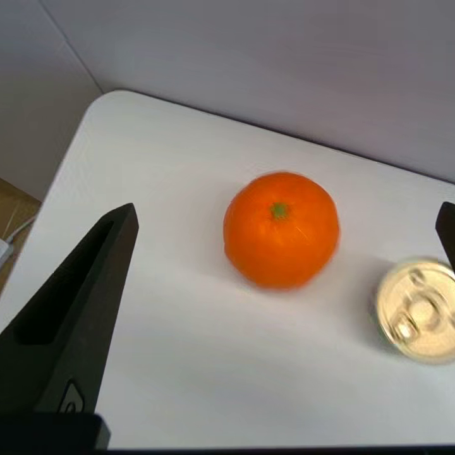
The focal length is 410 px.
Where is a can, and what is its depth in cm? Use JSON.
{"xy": [426, 311], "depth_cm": 26.3}
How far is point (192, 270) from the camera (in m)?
0.303
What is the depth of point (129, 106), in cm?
33.6
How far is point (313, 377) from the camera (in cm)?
28.5
